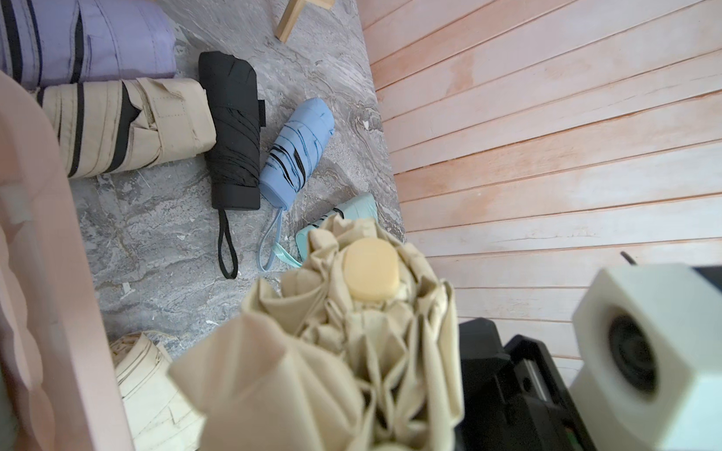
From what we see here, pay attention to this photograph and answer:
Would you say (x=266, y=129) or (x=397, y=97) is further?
(x=397, y=97)

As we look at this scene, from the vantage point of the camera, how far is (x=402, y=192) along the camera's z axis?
70.0 cm

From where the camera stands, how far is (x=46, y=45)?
0.18m

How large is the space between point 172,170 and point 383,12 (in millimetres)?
542

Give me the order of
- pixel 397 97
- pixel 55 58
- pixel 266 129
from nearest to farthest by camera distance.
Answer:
pixel 55 58, pixel 266 129, pixel 397 97

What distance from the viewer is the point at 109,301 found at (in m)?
0.23

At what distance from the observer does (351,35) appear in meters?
0.56

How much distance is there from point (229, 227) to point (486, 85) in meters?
0.51

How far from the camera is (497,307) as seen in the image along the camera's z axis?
66.3 cm

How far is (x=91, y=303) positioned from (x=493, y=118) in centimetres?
61.0

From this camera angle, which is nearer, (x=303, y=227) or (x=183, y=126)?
(x=183, y=126)

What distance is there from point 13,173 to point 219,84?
0.707 ft

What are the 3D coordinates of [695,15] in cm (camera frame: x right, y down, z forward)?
(45.4, -26.9, 40.1)

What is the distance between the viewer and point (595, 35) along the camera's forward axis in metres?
0.46

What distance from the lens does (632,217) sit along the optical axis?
498 mm

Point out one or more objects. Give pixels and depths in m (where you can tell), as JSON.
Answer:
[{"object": "lilac folded umbrella", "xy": [57, 26], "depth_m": 0.187}, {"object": "cream folded fabric umbrella", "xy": [352, 335]}]

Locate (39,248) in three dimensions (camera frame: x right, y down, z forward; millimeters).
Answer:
(-118, 8, 105)

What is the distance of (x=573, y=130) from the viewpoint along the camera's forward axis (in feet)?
1.65
